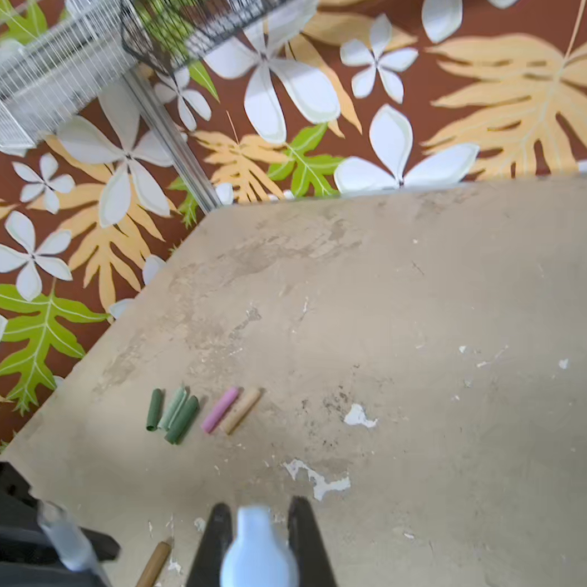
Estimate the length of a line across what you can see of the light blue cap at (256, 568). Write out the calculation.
Physical size ≈ 1.4 cm
Edge pixels: (221, 568), (298, 568)
Size in pixels = 298 - 221 = 77 px
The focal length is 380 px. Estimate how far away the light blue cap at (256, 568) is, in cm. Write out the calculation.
Depth = focal length * physical size / size in pixels = 380 * 1.4 / 77 = 6.9 cm
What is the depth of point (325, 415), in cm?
37.0
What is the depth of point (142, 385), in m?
0.56
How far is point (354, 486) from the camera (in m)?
0.31
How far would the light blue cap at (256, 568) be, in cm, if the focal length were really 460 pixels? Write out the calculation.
Depth = focal length * physical size / size in pixels = 460 * 1.4 / 77 = 8.4 cm
